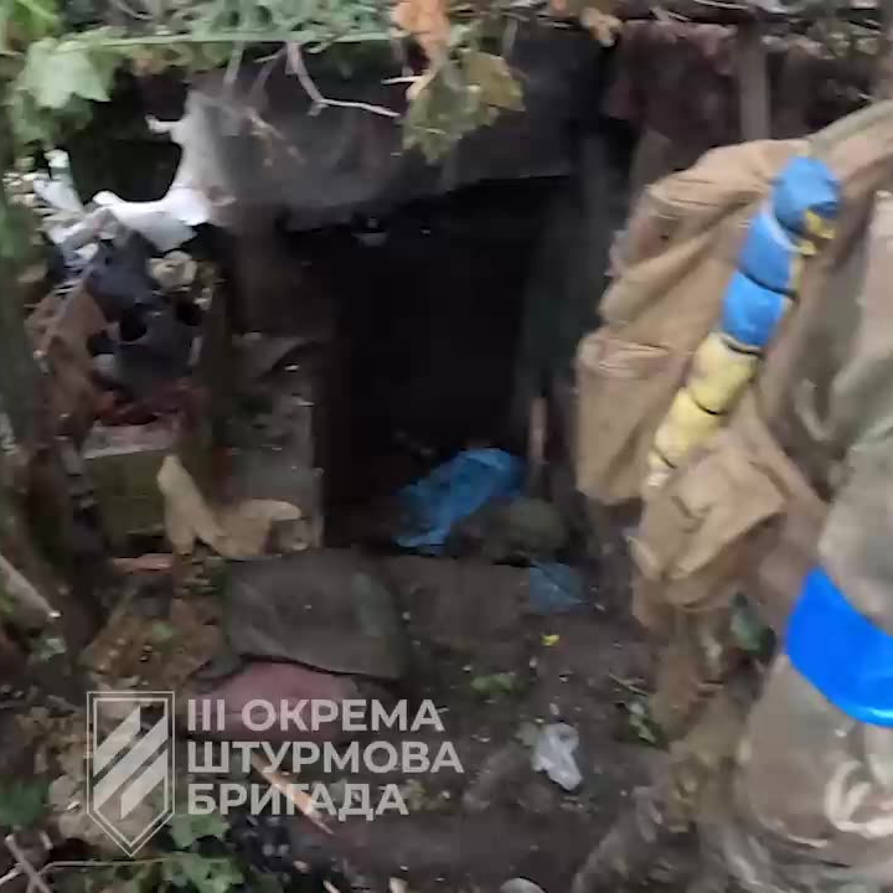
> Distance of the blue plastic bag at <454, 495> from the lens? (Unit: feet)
14.1 ft.
